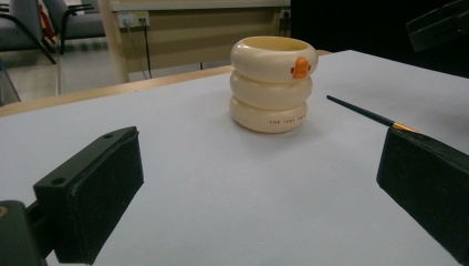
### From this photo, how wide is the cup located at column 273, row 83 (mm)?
96 mm

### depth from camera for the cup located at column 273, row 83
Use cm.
27 cm

